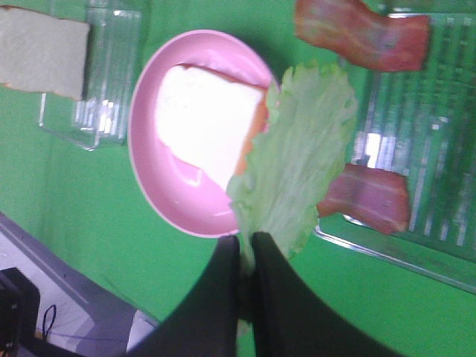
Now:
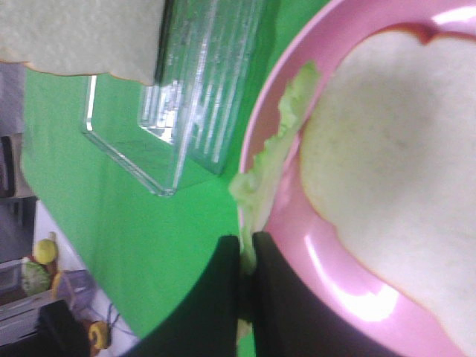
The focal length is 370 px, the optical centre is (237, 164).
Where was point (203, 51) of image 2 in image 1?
[105, 75]
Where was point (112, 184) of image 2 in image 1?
[53, 170]
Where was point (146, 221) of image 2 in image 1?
[78, 187]
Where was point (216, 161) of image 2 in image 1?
[119, 137]
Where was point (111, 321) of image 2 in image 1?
[46, 329]
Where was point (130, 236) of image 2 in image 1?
[66, 202]
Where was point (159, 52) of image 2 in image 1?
[84, 81]
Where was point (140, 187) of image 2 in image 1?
[73, 166]
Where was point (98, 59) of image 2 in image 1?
[47, 84]
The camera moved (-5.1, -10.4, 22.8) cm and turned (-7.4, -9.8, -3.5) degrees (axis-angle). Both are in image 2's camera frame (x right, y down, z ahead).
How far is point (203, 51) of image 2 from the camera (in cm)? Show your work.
Match in image 1: (105, 75)
Lens distortion: small
With the camera's turn undone = (105, 75) rotated by (7.4, 9.8, 3.5) degrees = (176, 22)
Shift in y = 22 − 51 = -29 px
Pixels from centre = 22 − 164 = -142 px
Depth = (focal length × move down − pixels from centre × move ahead) / shift = (370 × (-10.4) − (-142) × 22.8) / (-29) = (-3848 − (-3237.6)) / (-29) = -610.4 / (-29) = 21.0 cm
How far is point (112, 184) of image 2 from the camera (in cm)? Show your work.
Match in image 1: (53, 170)
Lens distortion: small
With the camera's turn undone = (53, 170) rotated by (7.4, 9.8, 3.5) degrees = (127, 114)
Shift in y = 114 − 184 = -70 px
Pixels from centre = 114 − 164 = -50 px
Depth = (focal length × move down − pixels from centre × move ahead) / shift = (370 × (-10.4) − (-50) × 22.8) / (-70) = (-3848 − (-1140)) / (-70) = -2708 / (-70) = 38.7 cm
